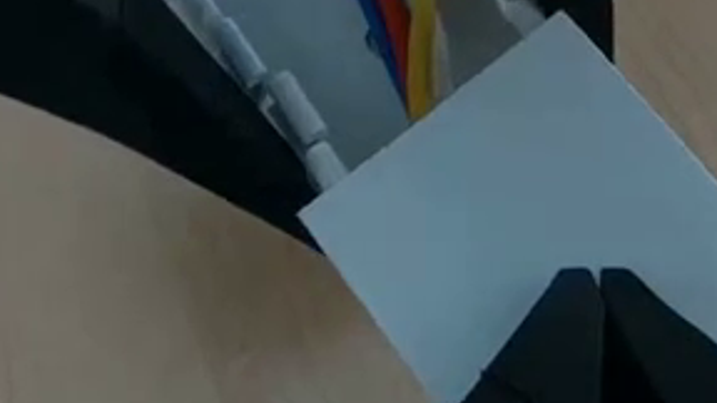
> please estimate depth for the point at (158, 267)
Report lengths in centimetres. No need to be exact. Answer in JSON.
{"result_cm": 17}
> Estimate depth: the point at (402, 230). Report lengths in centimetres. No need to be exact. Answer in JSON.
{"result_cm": 12}
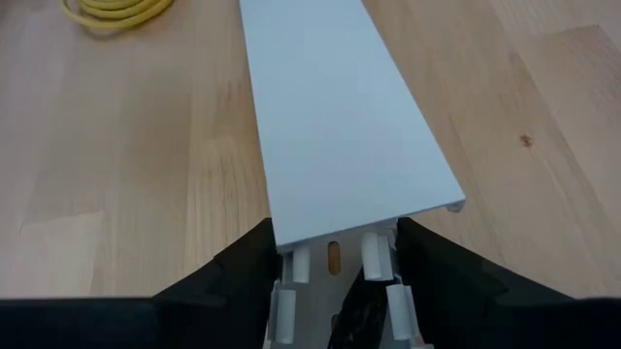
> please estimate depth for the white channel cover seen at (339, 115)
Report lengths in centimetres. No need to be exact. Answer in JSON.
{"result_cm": 9}
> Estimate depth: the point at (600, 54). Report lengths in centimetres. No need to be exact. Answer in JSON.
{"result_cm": 14}
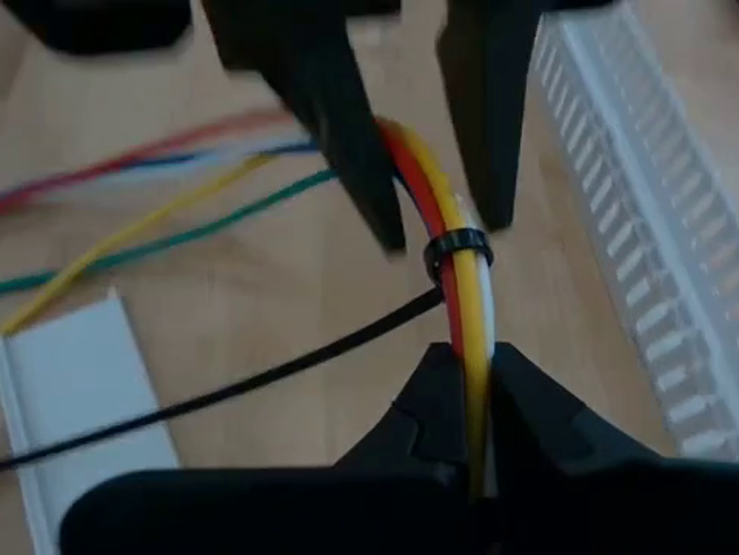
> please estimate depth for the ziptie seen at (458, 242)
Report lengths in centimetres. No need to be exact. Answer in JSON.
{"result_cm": 10}
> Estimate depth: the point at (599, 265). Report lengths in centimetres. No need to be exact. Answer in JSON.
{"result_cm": 26}
